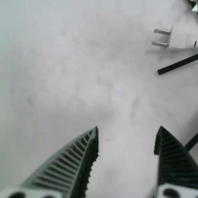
Hey, which is nearer the camera, the spot at pixel (67, 149) or the loose plug @ (178, 40)? The spot at pixel (67, 149).
I need to know which is nearer the camera, the spot at pixel (28, 44) or the spot at pixel (186, 81). The spot at pixel (186, 81).
distance camera the spot at pixel (27, 141) 205 mm.
Distance from camera to the spot at pixel (86, 57): does it exceed 95 mm? Yes or no? Yes.
i need the depth for the spot at pixel (189, 23) 182 mm.
how far between the loose plug @ (178, 40) and the spot at pixel (186, 81) 40 mm.
